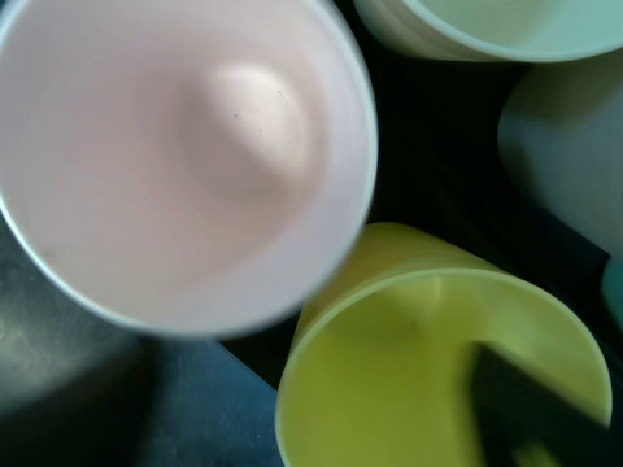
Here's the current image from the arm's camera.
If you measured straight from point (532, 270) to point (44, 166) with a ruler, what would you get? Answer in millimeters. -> 181 mm
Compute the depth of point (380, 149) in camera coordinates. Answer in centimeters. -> 16.8 cm
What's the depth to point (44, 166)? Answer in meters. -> 0.088 m
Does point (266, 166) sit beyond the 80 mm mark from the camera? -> yes
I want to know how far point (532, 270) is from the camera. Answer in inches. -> 7.2 in
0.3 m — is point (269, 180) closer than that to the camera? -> yes
